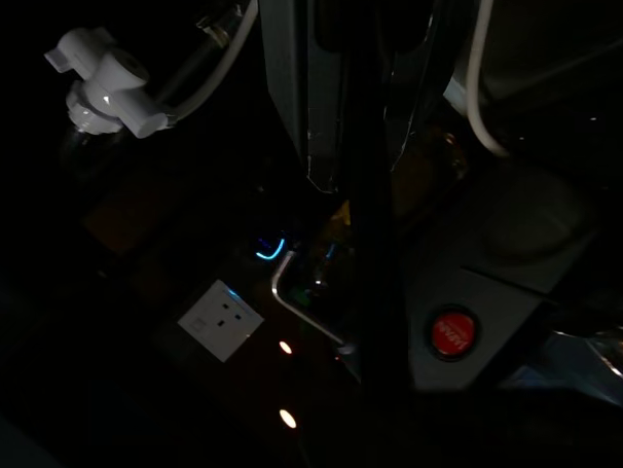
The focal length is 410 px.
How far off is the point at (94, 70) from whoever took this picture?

Roughly 11.2 inches.

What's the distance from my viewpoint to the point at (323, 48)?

I'd estimate 2.5 inches.

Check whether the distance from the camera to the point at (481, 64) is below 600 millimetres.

yes

